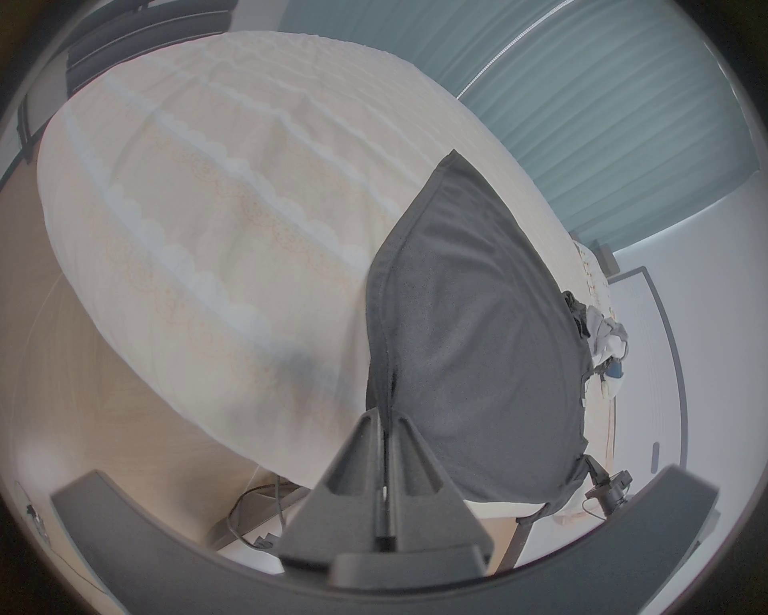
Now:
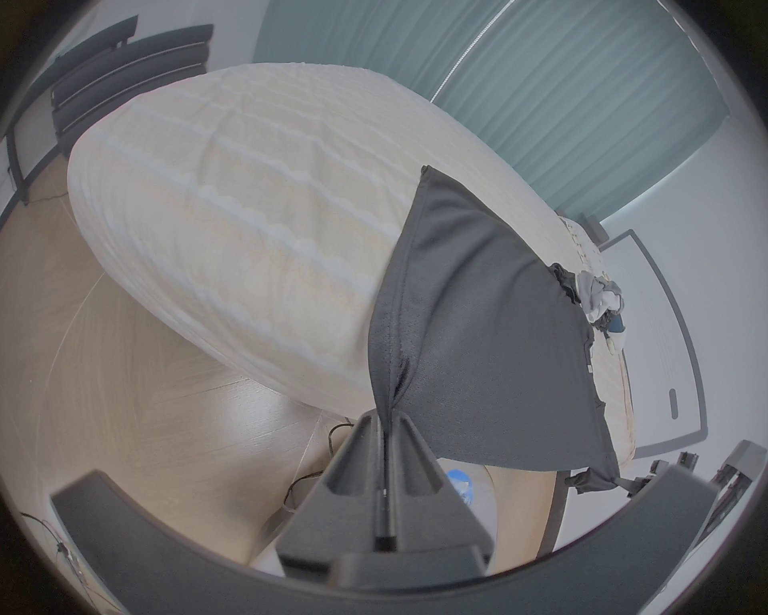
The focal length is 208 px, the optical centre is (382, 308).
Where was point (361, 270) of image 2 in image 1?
[285, 323]
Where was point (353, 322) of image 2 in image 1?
[260, 406]
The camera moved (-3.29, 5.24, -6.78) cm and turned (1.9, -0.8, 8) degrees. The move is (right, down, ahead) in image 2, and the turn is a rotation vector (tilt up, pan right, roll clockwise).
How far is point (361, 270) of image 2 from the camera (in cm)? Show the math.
Same point in image 1: (285, 323)
Lens distortion: small
Without the rotation = (285, 323) rotated by (-1.9, 0.8, -8) degrees = (292, 343)
Parallax in y = 343 - 270 = 73 px
Pixels from centre = 343 - 308 = 35 px
Depth = (focal length * move down - pixels from centre * move ahead) / parallax = (208 * 5.24 - 35 * (-6.78)) / 73 = (1089.92 - (-237.3)) / 73 = 1327.22 / 73 = 18.2 cm
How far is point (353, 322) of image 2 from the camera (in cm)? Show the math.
Same point in image 1: (260, 406)
Lens distortion: too large to triangulate
Depth by eye ≈ 16.1 cm
